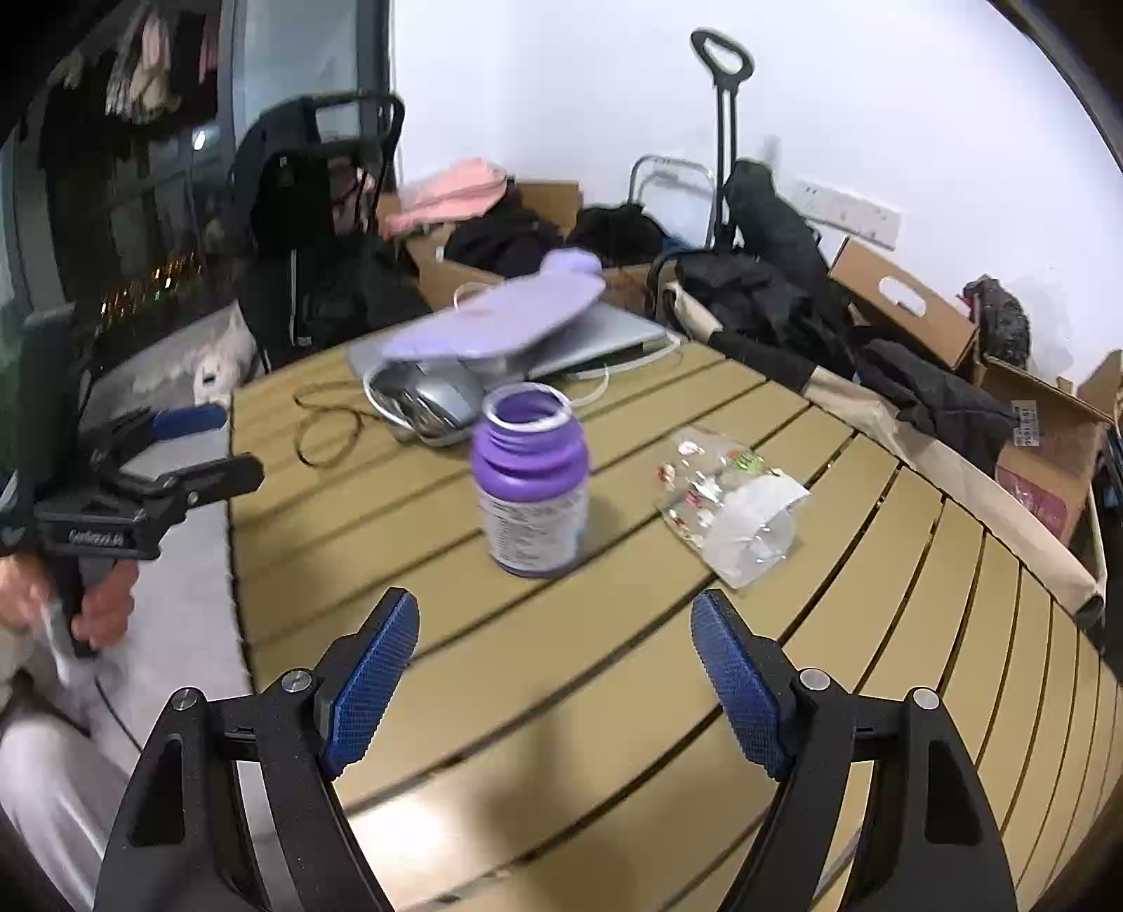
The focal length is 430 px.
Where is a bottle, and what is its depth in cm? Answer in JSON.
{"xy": [530, 485], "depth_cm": 20.5}
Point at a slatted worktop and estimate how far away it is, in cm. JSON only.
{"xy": [632, 702], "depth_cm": 19.0}
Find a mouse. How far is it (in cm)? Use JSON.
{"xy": [443, 397], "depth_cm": 30.3}
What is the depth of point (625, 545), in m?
0.265
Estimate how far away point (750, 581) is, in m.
0.239
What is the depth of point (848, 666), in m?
0.188
